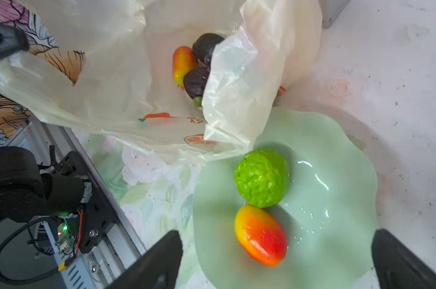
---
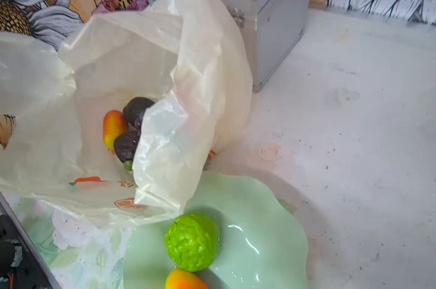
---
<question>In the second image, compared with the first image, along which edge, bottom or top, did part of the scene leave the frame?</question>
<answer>bottom</answer>
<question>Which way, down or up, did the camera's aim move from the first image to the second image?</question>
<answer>up</answer>
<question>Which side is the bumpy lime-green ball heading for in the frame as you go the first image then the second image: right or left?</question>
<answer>left</answer>
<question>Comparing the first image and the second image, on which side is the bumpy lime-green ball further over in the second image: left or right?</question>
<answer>left</answer>
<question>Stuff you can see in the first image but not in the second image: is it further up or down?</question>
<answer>down</answer>
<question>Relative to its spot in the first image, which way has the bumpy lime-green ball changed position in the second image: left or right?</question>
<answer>left</answer>
